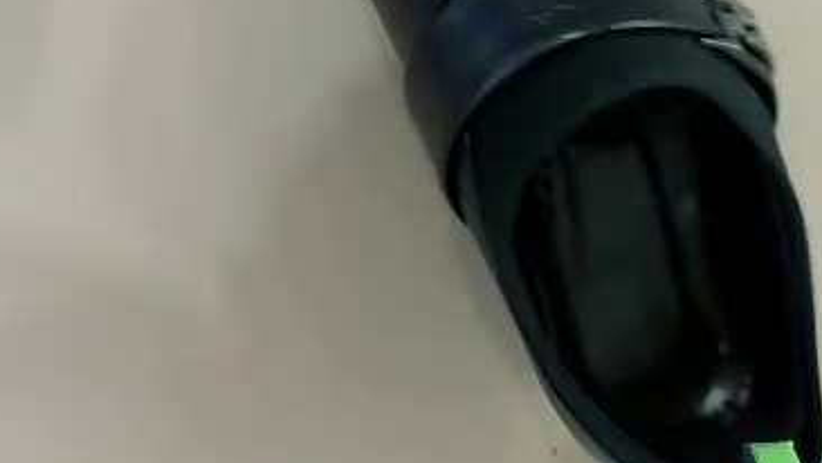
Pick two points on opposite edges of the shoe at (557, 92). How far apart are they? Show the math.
Actual size ≈ 7.3 cm
Edge pixels: (427, 148), (748, 11)
Size in the image = √((748 - 427)² + (148 - 11)²) = 349 px
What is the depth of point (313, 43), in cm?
22.2
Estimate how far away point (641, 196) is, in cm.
17.5
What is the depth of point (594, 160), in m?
0.168
